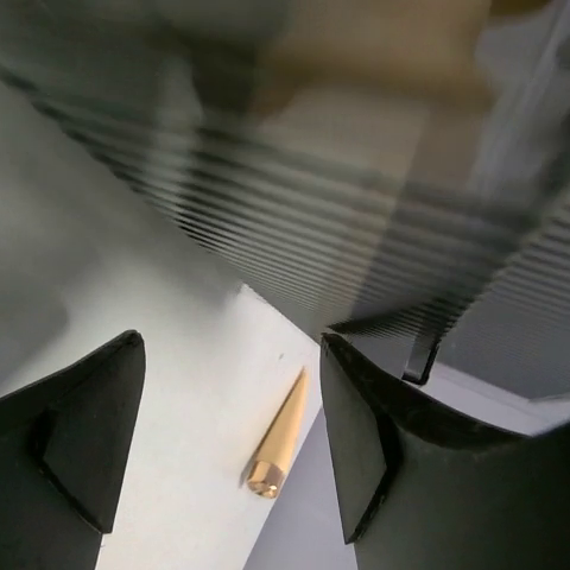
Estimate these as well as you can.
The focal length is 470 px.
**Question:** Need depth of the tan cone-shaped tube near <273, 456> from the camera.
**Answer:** Close to 46.4 cm.

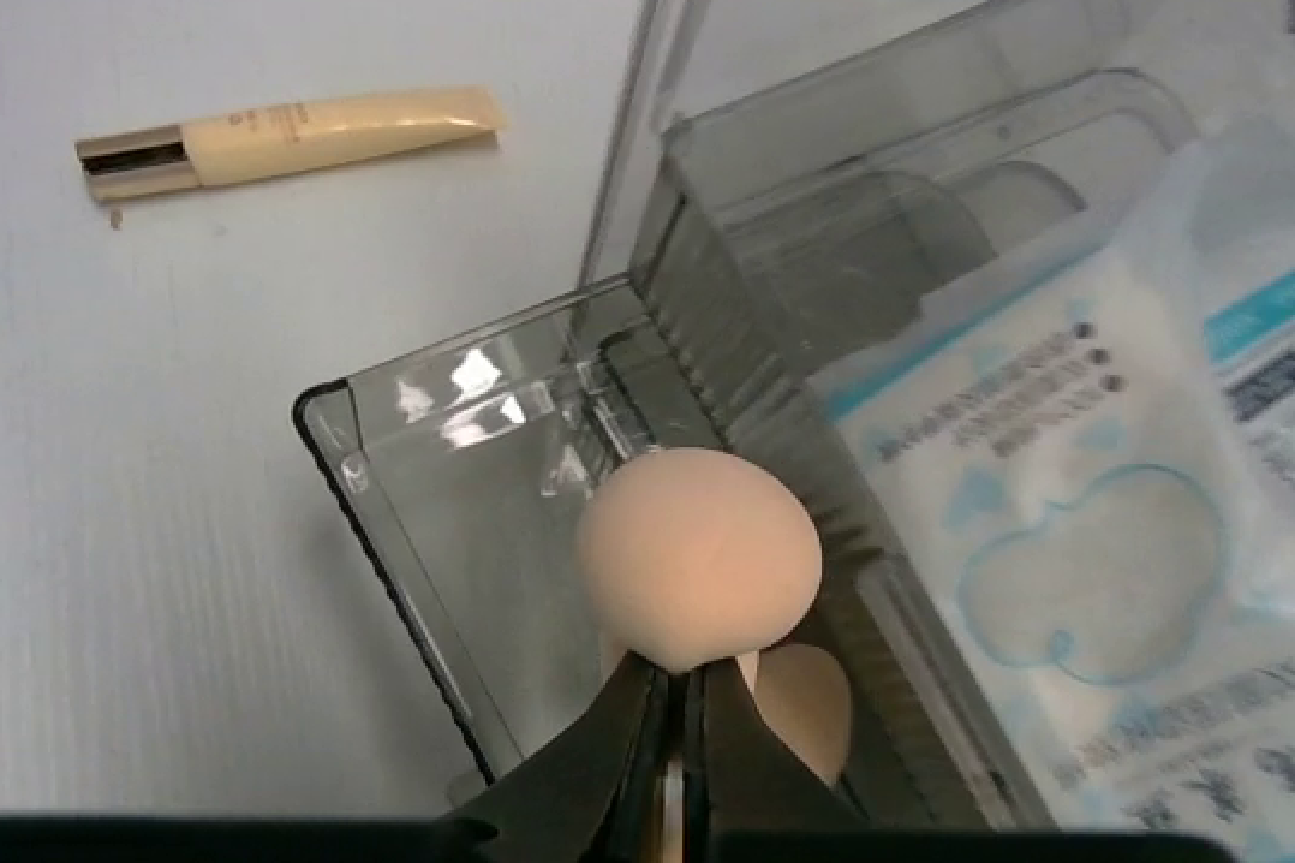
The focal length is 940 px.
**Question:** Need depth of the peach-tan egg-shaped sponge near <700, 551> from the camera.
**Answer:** Close to 13.0 cm.

